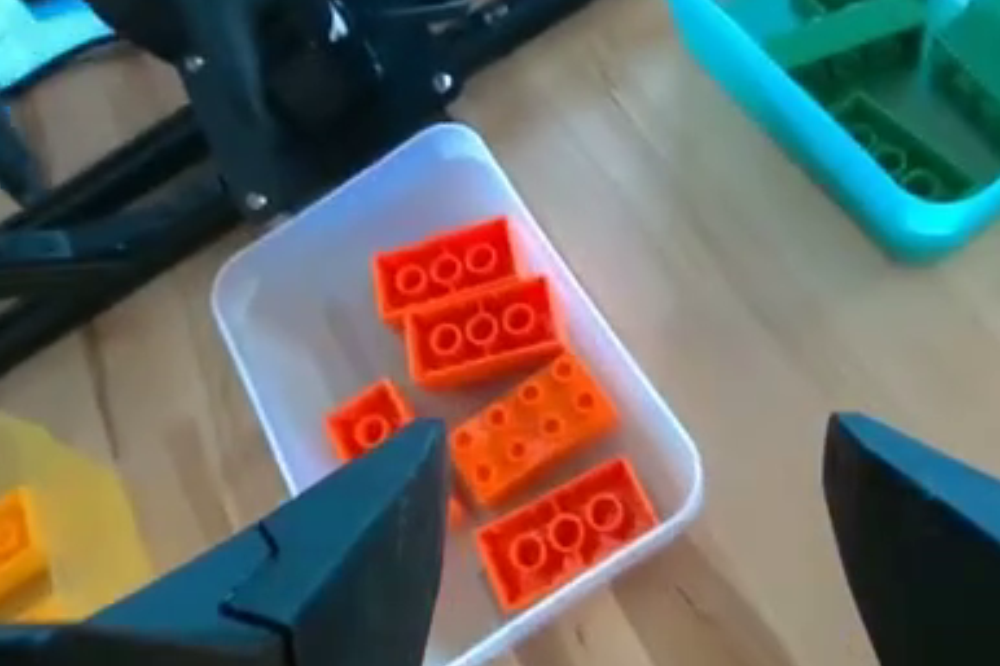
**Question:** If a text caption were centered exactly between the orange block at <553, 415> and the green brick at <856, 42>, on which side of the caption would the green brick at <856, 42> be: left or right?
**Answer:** Right.

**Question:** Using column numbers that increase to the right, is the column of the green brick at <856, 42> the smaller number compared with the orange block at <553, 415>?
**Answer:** No.

